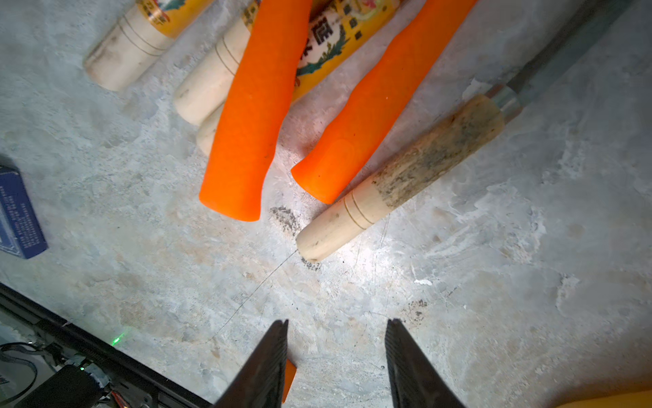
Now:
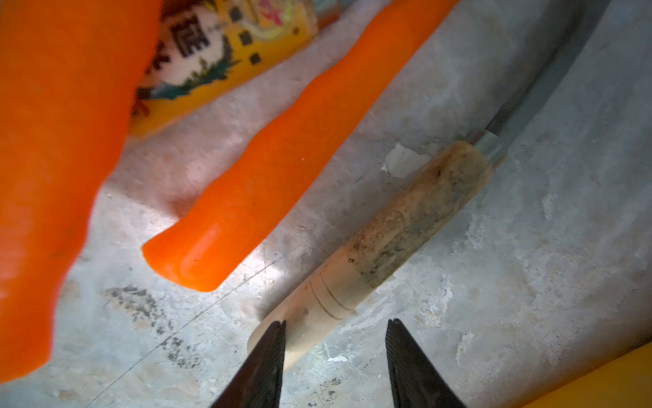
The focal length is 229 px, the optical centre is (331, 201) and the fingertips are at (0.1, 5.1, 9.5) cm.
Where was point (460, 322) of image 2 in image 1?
[559, 263]
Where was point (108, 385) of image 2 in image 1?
[269, 274]
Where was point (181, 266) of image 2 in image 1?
[311, 180]
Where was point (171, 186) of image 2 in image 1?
[305, 137]
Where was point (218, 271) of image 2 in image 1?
[333, 187]
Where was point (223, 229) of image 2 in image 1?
[337, 155]
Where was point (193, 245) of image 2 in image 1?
[317, 165]
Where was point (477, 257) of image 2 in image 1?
[576, 189]
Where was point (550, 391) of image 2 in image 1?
out of view
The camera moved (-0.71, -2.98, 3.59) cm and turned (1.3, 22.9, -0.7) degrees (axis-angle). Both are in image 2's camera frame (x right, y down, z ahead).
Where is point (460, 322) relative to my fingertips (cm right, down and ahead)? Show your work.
Match in image 1: (559, 263)
Lens distortion: small
Corrected for the turn = (559, 263) rotated by (-1.3, -22.9, 0.7) degrees = (424, 255)
Parallax in y = 255 − 322 = -67 px
Pixels from centre = 255 − 201 = 54 px
Depth = (focal length × move down − pixels from centre × move ahead) / parallax = (229 × (-2.98) − 54 × 3.59) / (-67) = (-682.42 − 193.86) / (-67) = -876.28 / (-67) = 13.1 cm
Right of the camera ≈ 7.3 cm
Down from the camera ≈ 6.5 cm
Offset = (right, down, depth) − fingertips = (7.3, 6.5, 13.1) − (0.1, 5.1, 9.5) = (7.2, 1.4, 3.6) cm
Is that point where the fingertips would close? no
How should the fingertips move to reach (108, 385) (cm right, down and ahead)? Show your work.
Match in image 1: (269, 274)
Lens distortion: small
Corrected for the turn = (269, 274) rotated by (-1.3, -22.9, 0.7) degrees = (149, 296)
Parallax in y = 296 − 385 = -89 px
Pixels from centre = 296 − 201 = 95 px
Depth = (focal length × move down − pixels from centre × move ahead) / parallax = (229 × (-2.98) − 95 × 3.59) / (-89) = (-682.42 − 341.05) / (-89) = -1023.47 / (-89) = 11.5 cm
Right of the camera ≈ -11.3 cm
Down from the camera ≈ 8.6 cm
Offset = (right, down, depth) − fingertips = (-11.3, 8.6, 11.5) − (0.1, 5.1, 9.5) = (-11.4, 3.5, 2.0) cm
Is that point where the fingertips would close? no
